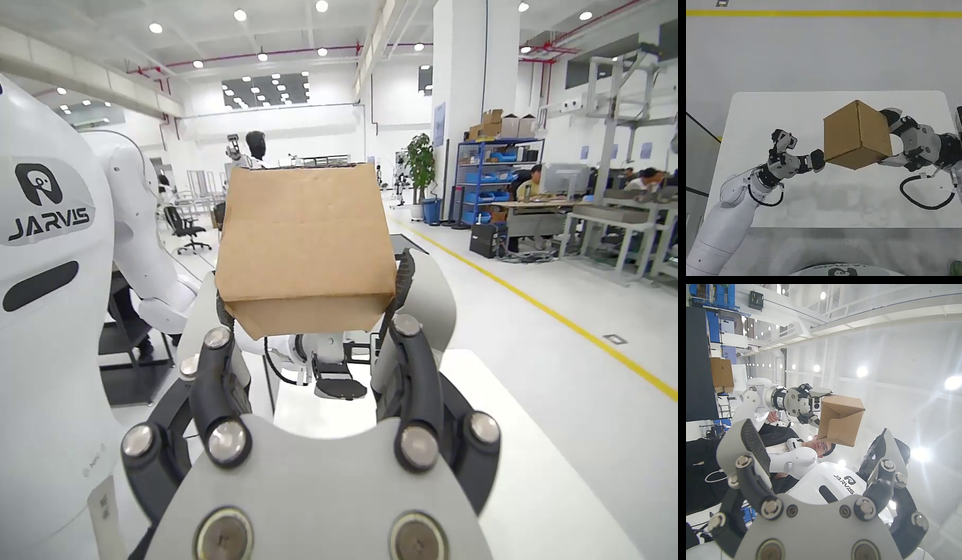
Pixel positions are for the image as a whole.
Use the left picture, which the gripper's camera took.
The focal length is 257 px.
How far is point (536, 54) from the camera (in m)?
5.197
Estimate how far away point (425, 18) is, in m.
4.503
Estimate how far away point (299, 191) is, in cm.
12.5
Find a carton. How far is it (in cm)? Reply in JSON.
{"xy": [304, 238], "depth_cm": 11.4}
